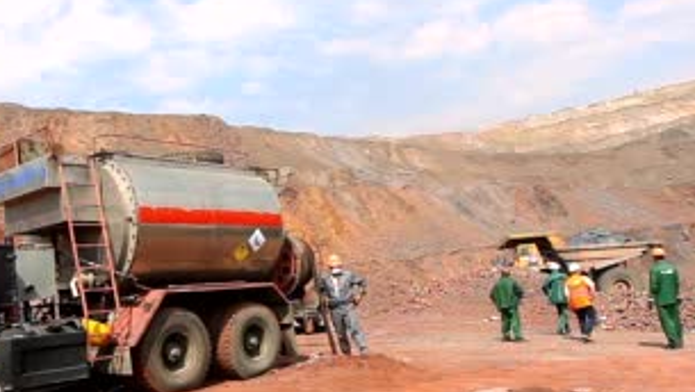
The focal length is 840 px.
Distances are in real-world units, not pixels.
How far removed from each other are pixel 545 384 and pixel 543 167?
146 feet

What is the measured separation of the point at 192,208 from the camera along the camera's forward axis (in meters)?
10.0

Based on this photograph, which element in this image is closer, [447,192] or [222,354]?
[222,354]

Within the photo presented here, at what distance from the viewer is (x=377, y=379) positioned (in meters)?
10.4

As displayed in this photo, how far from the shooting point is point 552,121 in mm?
81393

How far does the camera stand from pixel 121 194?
9.42 meters

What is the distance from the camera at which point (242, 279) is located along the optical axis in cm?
1105

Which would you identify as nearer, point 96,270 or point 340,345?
point 96,270

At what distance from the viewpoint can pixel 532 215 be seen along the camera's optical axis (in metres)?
45.0

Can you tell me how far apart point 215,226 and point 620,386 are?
499 centimetres

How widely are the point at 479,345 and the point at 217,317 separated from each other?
636cm

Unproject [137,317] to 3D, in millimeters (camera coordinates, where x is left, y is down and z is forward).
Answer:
(2383, 1385, 9303)

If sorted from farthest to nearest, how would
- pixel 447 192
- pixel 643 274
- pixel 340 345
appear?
pixel 447 192, pixel 643 274, pixel 340 345

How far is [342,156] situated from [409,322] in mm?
26176

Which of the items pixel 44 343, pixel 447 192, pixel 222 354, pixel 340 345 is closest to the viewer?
pixel 44 343

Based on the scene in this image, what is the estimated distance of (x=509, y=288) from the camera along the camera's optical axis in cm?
1580

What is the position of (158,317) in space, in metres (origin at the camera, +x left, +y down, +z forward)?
(2.23, 1.44, 9.69)

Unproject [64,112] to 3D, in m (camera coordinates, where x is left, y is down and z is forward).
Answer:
(12.53, -3.70, 36.47)

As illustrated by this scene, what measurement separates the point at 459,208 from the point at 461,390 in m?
34.3

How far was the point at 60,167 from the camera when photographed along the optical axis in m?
9.27

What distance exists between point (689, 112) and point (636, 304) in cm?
5607

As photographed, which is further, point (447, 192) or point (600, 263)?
point (447, 192)

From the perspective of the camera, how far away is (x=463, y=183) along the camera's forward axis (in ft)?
151
